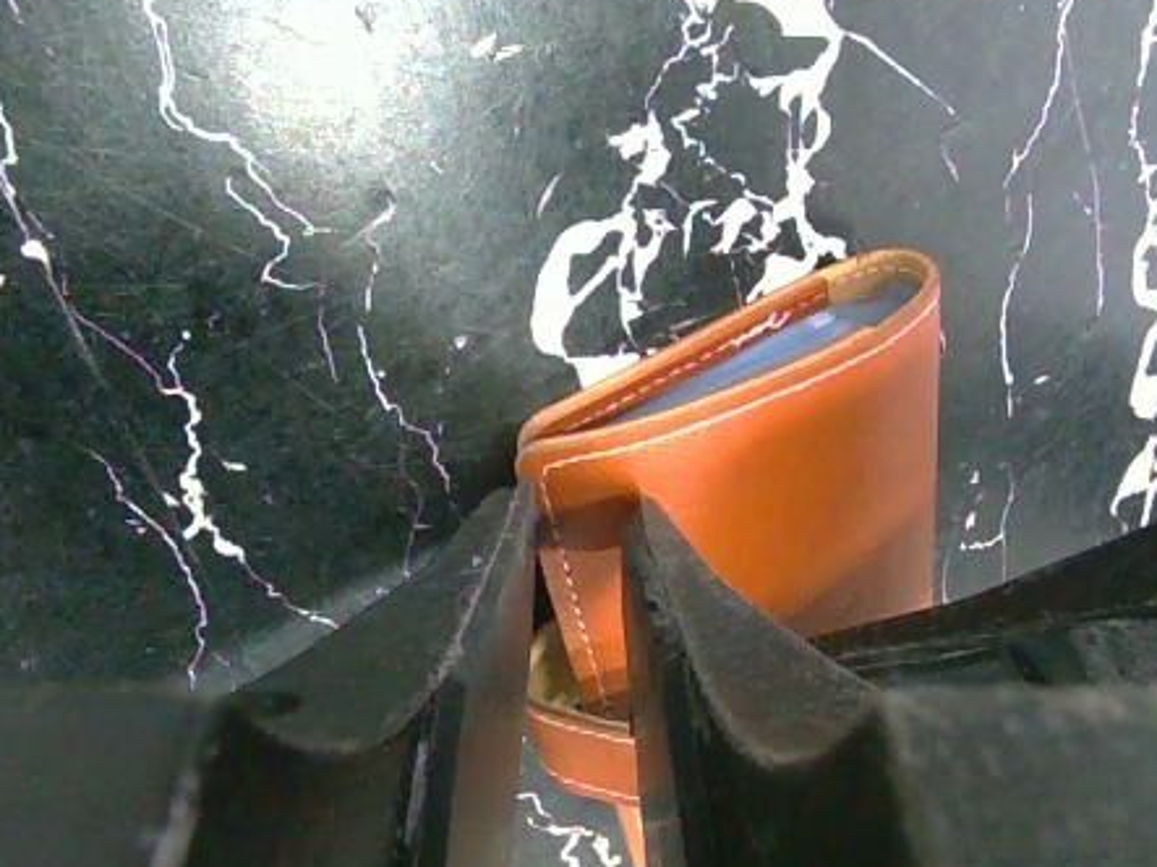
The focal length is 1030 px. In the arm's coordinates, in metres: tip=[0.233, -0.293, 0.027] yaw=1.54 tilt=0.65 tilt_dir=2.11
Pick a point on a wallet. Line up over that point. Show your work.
Wallet: at (776, 429)
Going straight down, the gripper lands at: (574, 515)
Error right in the picture ~ 0.029 m
Error up in the picture ~ 0.010 m
Picture right, in the arm's axes = (cos(yaw), sin(yaw)) = (cos(1.54), sin(1.54)) = (0.031, 1.000)
Picture up, in the arm's axes = (-sin(yaw), cos(yaw)) = (-1.000, 0.031)
Move = error right * picture right + error up * picture up = 0.029 * (0.031, 1.000) + 0.010 * (-1.000, 0.031) = (-0.009, 0.029) m
New position = tip + move = (0.233, -0.293) + (-0.009, 0.029) = (0.224, -0.264) m
Length of the move = sqrt((-0.009)**2 + 0.029**2) = 0.030 m
Lined up to begin with (within 0.02 m)? 0.030 >= 0.02, so no
